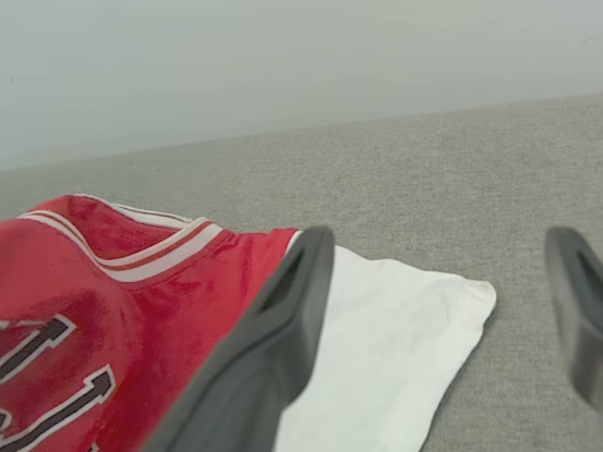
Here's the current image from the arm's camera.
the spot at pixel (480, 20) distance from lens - 523 mm.
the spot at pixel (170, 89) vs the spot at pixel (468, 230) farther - The spot at pixel (170, 89).
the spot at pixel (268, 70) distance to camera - 634 mm.
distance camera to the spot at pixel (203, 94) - 682 mm.
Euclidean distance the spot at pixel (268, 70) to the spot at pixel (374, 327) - 439 mm.
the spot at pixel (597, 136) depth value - 337 mm.
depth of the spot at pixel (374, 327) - 268 mm.
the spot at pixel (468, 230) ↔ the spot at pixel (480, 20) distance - 322 mm.
